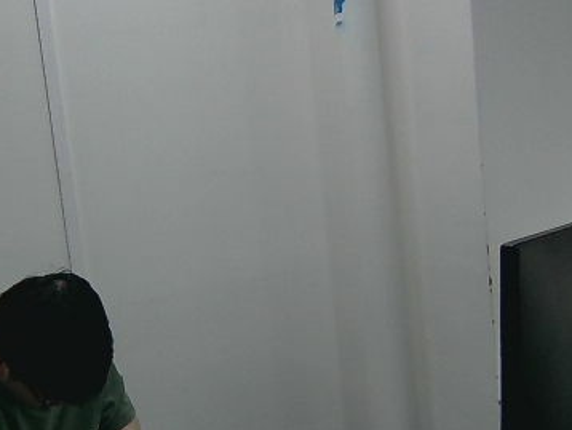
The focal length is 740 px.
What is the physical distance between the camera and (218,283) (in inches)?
91.05

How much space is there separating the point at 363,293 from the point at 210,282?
486 millimetres

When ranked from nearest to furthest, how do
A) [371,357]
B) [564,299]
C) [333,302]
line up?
[564,299] → [371,357] → [333,302]

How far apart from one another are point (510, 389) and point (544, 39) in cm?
162.4

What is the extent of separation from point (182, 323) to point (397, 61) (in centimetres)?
101.1

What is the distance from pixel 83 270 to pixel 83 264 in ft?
0.062

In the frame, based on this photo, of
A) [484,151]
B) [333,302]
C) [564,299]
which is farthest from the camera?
[333,302]

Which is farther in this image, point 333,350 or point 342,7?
point 333,350

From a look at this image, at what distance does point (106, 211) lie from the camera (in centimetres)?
216.9

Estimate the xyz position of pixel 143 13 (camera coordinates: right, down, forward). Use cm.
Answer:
(-42.0, -59.1, 219.1)

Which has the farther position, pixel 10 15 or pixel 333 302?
pixel 333 302

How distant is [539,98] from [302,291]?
0.966 m

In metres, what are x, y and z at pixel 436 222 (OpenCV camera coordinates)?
(0.416, 0.022, 2.040)

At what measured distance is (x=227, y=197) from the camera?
7.591ft

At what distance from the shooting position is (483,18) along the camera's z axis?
71.25 inches

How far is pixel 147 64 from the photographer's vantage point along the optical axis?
220.3cm

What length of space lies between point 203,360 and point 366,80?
98.8cm

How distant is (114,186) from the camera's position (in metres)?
2.177

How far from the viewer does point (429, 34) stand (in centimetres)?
196.6

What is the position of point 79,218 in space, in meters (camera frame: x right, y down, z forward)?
(-0.599, 0.010, 2.138)

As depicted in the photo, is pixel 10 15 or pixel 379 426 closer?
pixel 10 15

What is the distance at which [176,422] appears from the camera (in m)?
2.278

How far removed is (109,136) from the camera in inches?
85.29
